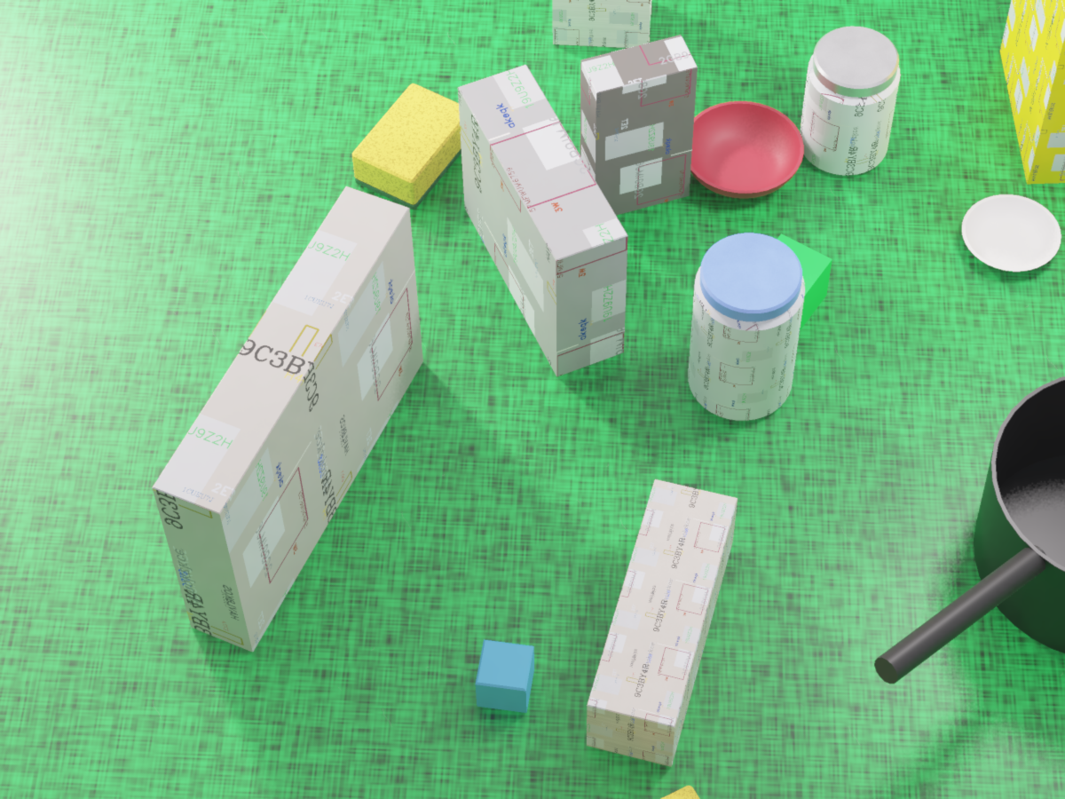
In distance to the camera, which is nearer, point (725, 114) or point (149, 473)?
point (149, 473)

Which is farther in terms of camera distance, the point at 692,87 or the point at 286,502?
the point at 692,87

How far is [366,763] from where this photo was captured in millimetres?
1727

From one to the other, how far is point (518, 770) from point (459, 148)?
61.6 centimetres

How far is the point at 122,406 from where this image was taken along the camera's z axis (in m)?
1.919

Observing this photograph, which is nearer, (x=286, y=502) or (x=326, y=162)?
(x=286, y=502)

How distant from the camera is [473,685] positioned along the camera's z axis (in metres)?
1.764

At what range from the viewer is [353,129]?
2.093m

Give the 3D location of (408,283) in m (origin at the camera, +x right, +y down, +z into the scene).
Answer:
(-0.100, -0.094, 1.833)

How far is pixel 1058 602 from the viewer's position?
171.9cm

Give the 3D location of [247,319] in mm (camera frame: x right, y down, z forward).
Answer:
(-248, -70, 1970)

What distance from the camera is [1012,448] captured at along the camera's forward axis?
5.970 ft

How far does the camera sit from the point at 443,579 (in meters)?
1.819

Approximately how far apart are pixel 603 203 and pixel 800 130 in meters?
0.305

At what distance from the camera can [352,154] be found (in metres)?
2.025

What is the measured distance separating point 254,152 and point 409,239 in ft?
1.106

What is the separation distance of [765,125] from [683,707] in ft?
1.998
